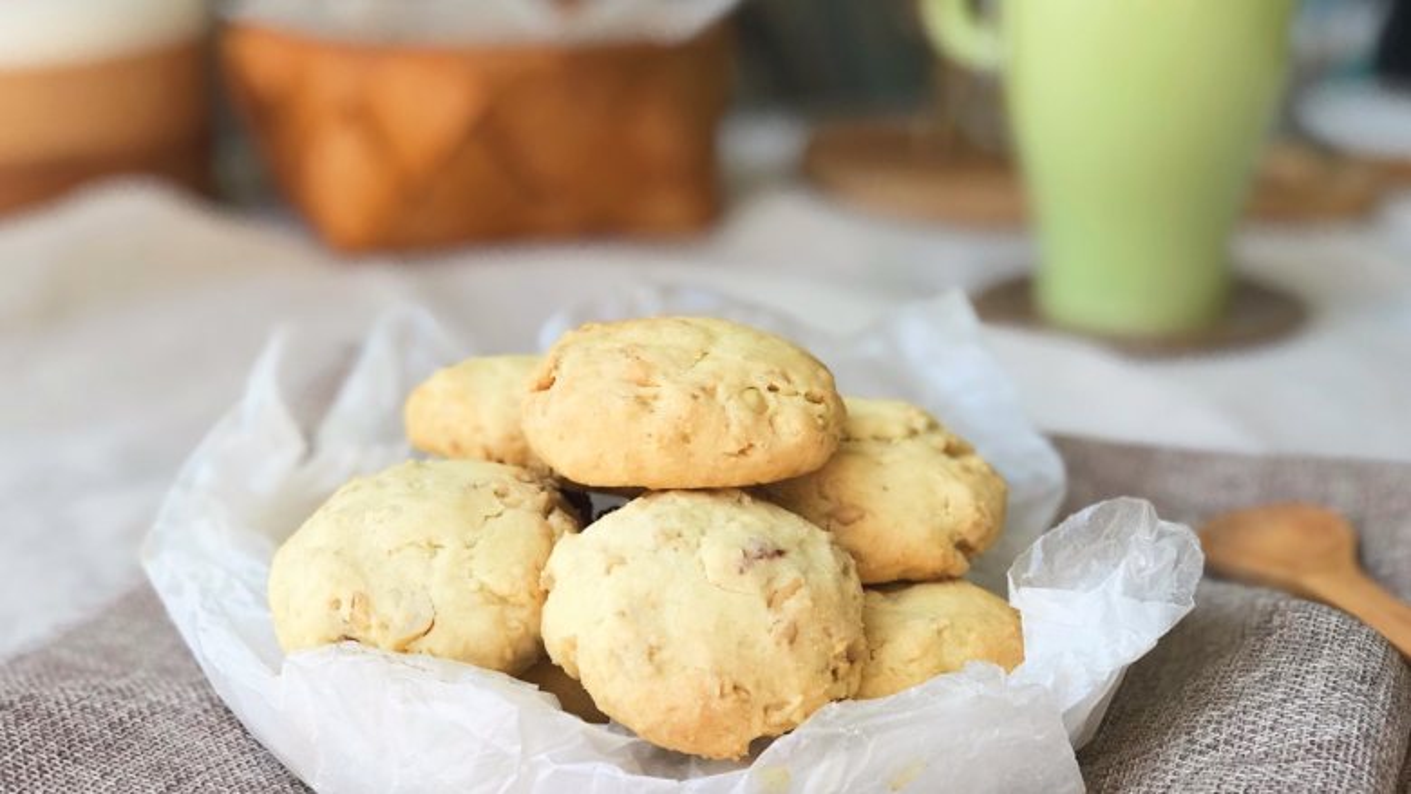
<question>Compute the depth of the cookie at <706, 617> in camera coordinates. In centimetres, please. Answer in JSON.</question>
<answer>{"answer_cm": 46.7}</answer>
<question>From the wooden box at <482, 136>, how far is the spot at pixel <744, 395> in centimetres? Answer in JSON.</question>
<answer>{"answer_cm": 36.0}</answer>
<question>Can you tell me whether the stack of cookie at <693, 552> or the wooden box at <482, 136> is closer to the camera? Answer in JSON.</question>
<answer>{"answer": "stack of cookie"}</answer>
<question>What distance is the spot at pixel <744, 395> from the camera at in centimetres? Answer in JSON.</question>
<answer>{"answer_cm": 49.1}</answer>
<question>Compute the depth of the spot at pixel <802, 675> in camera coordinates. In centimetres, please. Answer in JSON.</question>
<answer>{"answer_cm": 46.6}</answer>
